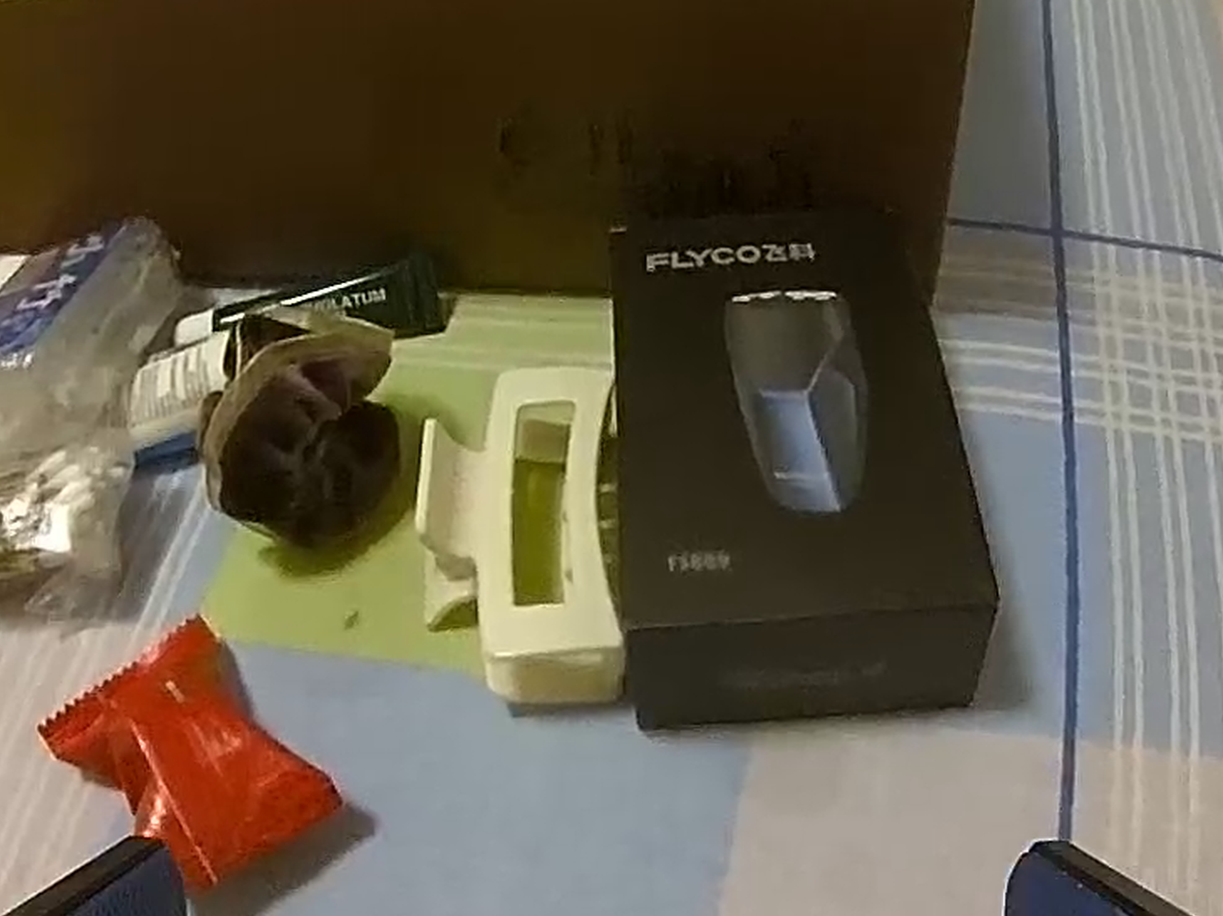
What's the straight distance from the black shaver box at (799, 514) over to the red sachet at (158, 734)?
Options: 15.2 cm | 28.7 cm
15.2 cm
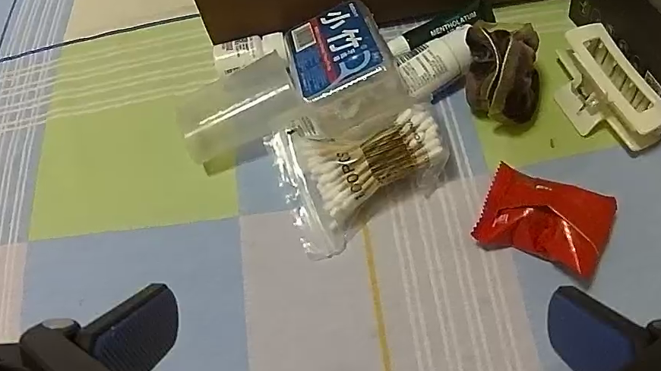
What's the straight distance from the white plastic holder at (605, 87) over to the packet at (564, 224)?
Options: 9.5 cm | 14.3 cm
9.5 cm
